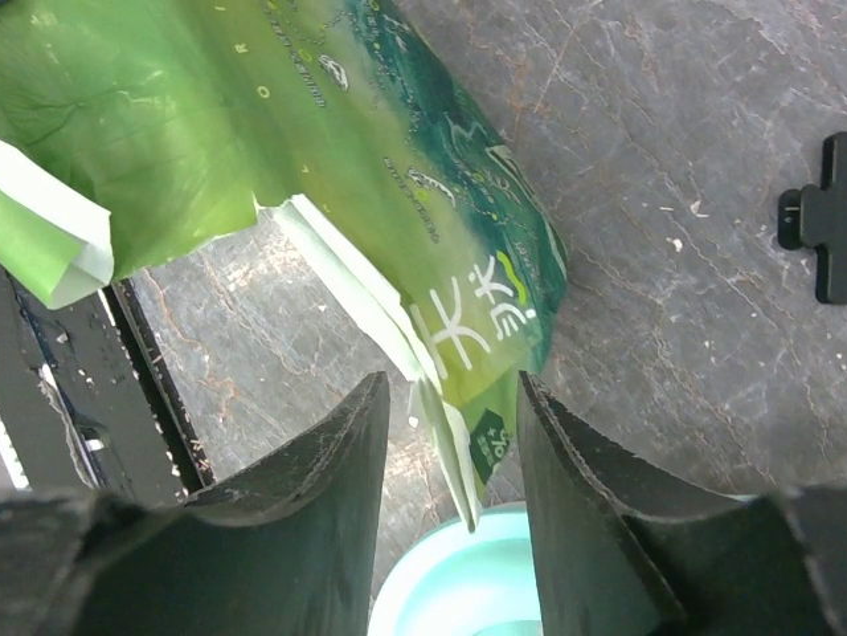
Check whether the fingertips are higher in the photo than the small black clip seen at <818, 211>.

No.

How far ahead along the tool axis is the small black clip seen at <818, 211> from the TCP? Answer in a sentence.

The axial distance from the jaws to the small black clip seen at <818, 211> is 17.3 cm.

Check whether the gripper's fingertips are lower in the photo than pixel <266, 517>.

No.

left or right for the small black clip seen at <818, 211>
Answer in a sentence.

To line up with the small black clip seen at <818, 211>, the gripper must shift right.

